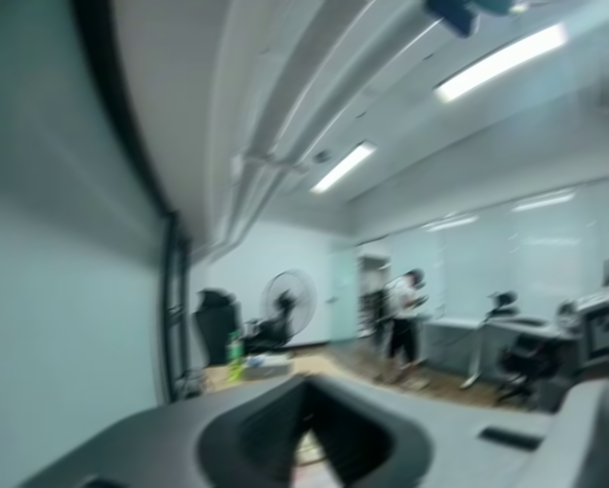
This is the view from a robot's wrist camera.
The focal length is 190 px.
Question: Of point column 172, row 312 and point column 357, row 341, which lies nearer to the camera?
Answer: point column 172, row 312

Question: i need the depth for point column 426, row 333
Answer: 2.40 metres

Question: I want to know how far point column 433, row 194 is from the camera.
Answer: 2.72 metres

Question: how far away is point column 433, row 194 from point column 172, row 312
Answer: 3.72 metres

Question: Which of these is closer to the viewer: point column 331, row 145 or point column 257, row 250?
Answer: point column 331, row 145

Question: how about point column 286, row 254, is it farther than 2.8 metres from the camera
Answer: yes

